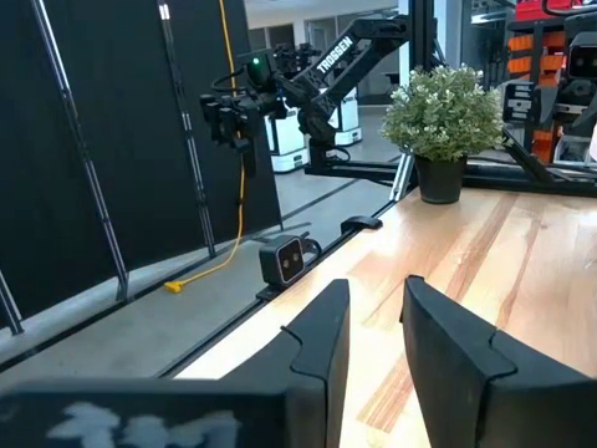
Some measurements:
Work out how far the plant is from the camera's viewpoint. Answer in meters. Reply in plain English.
0.56 m.

